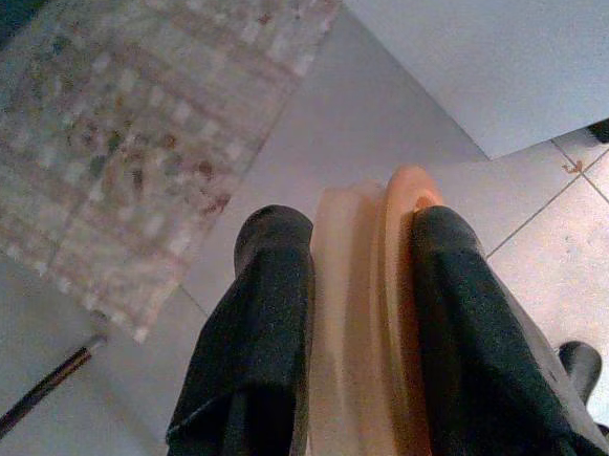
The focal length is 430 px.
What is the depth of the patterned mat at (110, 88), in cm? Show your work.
Real span ≈ 46.0 cm
Edges: (18, 33), (246, 170)
Span in the image = √((246 - 18)² + (170 - 33)²) = 266 px
Depth = focal length × real span / span in the image = 430 × 46.0 / 266 = 74.4 cm
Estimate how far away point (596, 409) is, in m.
0.641
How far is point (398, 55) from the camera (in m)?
0.637
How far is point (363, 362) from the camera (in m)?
0.068
